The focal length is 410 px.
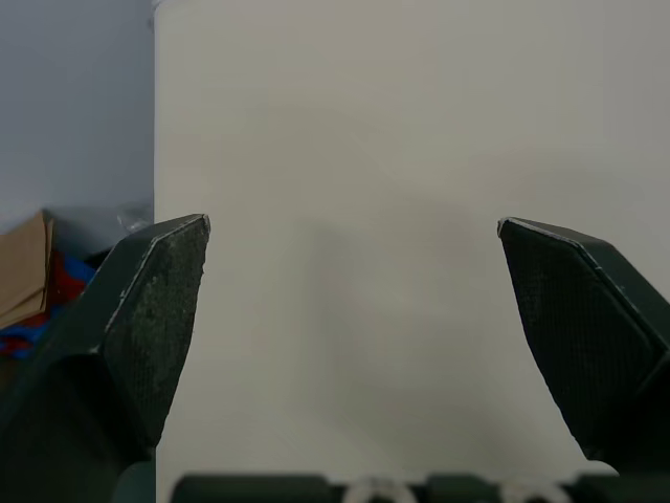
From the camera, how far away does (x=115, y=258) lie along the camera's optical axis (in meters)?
0.07

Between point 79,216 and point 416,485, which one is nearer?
point 416,485

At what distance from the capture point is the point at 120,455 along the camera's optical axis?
6.5 cm

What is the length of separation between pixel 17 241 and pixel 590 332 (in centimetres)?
109.1

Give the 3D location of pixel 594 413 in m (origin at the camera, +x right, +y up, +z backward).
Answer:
(0.042, -0.027, -0.066)

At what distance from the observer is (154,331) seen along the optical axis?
0.07m

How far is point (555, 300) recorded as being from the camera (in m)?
0.08

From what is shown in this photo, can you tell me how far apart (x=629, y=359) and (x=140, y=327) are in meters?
0.07

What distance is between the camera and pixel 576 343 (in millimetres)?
71

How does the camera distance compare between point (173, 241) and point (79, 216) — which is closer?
point (173, 241)

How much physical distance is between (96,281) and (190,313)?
25 millimetres

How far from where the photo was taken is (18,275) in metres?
0.85

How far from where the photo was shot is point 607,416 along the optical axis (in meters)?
0.06

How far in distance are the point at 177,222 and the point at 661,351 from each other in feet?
0.29

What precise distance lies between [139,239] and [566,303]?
0.252 ft

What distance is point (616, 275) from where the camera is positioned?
6.6 cm

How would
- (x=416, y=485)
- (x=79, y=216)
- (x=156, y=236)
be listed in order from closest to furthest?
(x=416, y=485) → (x=156, y=236) → (x=79, y=216)

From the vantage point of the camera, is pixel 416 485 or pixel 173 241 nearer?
pixel 416 485

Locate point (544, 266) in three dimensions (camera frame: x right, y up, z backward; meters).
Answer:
(0.041, -0.003, -0.081)

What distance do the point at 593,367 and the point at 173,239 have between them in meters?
0.08

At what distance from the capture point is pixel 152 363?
6.6 cm

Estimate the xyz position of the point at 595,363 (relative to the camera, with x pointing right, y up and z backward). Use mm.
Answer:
(42, -18, -66)

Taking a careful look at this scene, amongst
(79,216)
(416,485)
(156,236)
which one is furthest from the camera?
(79,216)
